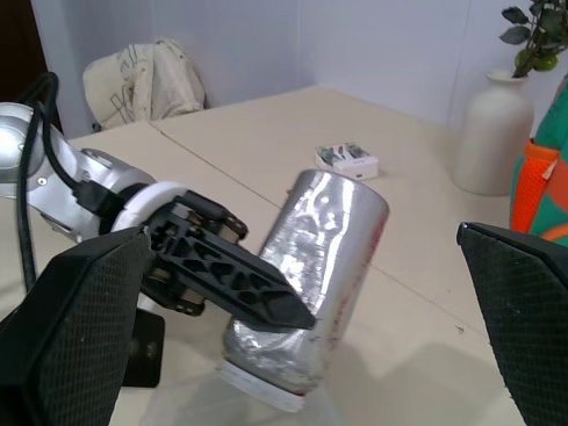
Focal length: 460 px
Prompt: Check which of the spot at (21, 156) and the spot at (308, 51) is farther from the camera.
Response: The spot at (308, 51), I'd say.

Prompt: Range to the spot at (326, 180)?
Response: Roughly 23.5 cm from the viewpoint.

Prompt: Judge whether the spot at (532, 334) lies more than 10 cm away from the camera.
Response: No.

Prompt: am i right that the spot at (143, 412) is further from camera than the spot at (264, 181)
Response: No.

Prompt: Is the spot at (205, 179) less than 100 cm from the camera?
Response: Yes.

